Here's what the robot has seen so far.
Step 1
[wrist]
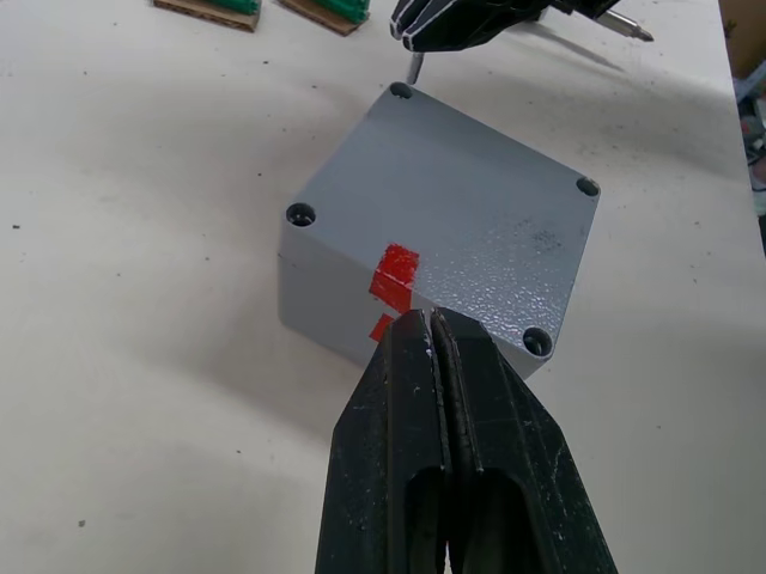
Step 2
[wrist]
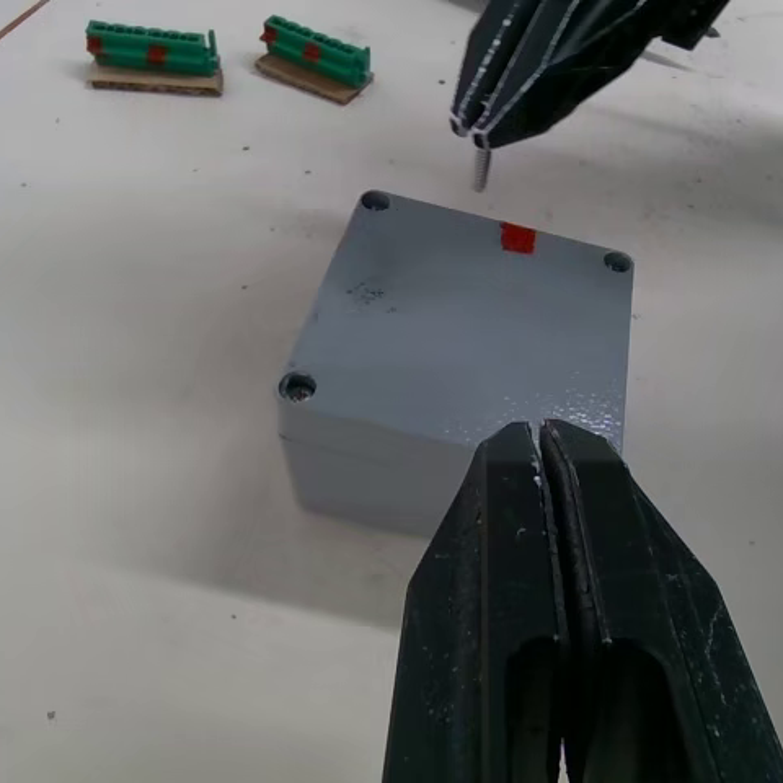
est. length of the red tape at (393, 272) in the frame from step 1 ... 1.5 cm
